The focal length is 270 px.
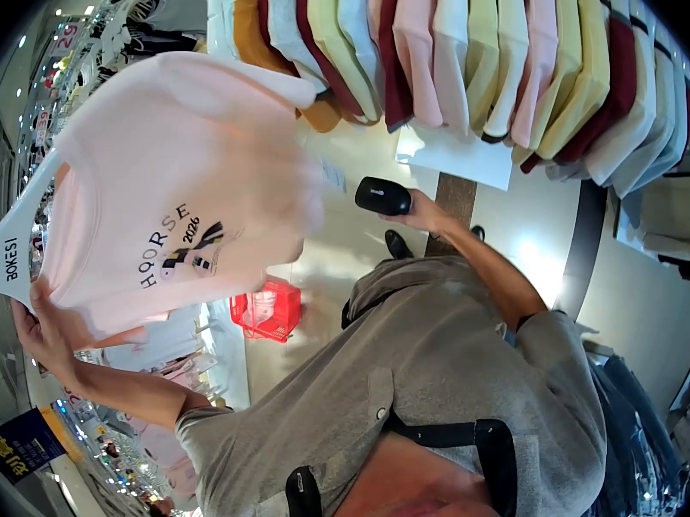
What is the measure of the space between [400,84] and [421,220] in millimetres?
238

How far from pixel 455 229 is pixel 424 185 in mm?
1056

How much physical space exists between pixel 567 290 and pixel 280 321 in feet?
6.377

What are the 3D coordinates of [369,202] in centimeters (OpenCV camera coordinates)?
(4.4, -10.1, 46.8)

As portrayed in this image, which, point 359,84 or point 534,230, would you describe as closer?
point 359,84

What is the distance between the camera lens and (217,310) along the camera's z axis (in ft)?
7.582

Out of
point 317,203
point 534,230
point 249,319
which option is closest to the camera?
point 317,203

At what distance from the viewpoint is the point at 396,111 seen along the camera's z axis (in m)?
0.373

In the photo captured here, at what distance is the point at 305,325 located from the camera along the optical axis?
1.880m

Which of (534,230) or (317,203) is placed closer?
(317,203)

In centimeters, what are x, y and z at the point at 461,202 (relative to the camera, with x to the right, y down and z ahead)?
(62.2, -30.9, 130.3)

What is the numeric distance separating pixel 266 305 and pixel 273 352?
529 mm

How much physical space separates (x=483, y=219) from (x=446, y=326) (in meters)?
1.253

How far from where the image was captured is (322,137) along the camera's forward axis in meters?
1.610

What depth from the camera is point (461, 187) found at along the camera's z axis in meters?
1.296

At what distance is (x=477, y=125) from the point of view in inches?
12.38

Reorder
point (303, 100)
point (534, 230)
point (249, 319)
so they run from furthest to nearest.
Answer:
point (249, 319) → point (534, 230) → point (303, 100)

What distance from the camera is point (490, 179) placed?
117.4cm

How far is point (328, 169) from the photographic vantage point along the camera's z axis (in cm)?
51.7

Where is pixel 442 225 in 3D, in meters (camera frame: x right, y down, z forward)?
(0.170, -0.059, 0.442)

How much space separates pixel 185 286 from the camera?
354 mm

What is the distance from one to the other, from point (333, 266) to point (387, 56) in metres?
1.471
